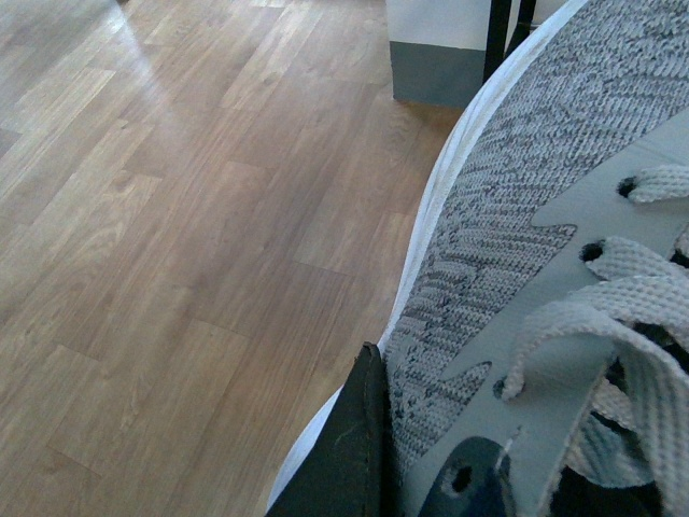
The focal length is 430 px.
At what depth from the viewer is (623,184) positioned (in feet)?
0.237

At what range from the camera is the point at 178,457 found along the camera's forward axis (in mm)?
537

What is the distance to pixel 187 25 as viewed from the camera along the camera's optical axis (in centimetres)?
109.8

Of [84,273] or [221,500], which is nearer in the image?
[221,500]

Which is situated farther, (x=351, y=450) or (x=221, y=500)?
(x=221, y=500)

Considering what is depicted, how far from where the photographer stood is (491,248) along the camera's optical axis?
81 mm

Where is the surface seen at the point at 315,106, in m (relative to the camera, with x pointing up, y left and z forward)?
(0.314, 0.056, 0.850)

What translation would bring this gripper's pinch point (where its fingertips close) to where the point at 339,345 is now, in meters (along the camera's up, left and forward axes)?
(-0.087, 0.015, 0.475)

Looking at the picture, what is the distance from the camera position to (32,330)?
680mm

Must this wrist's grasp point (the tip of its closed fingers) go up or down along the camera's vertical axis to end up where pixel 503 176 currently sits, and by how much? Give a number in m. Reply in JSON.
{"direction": "up", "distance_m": 0.040}

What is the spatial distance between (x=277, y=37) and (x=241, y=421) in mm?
867

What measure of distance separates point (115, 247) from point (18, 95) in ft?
2.133

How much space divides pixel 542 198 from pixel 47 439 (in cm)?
71.0

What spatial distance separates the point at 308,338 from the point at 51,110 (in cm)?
89.8

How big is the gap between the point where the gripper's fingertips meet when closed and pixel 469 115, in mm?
79

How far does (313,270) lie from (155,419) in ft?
0.969

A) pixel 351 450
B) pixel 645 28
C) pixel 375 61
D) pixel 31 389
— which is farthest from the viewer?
pixel 375 61

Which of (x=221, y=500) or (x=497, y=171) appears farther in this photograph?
(x=221, y=500)

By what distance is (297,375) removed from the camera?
0.565 meters

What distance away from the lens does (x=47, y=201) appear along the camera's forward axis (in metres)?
0.842

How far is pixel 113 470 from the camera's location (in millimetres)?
545

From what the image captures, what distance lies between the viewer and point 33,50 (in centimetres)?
117.4

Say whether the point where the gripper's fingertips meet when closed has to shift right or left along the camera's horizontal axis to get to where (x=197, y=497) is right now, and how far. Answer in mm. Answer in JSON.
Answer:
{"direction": "left", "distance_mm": 184}

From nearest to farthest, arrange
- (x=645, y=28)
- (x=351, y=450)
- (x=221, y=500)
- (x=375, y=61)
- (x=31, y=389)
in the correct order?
(x=351, y=450) < (x=645, y=28) < (x=221, y=500) < (x=31, y=389) < (x=375, y=61)

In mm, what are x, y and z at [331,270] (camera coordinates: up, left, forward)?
(-9, 19, 642)

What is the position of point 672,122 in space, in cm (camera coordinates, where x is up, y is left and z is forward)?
(2.5, -5.7, 7.4)

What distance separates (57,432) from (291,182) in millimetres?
508
